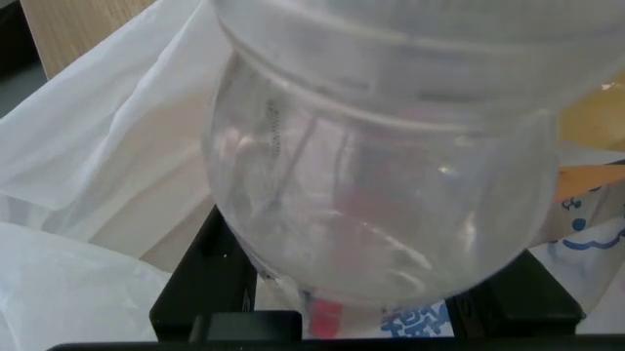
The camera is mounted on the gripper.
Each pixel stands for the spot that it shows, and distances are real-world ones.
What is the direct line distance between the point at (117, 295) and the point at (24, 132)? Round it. approx 7 centimeters
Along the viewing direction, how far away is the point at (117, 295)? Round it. That's 10 centimeters.
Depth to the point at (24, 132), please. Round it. Roughly 12 centimeters.
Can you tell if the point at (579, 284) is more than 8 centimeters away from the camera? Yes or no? yes
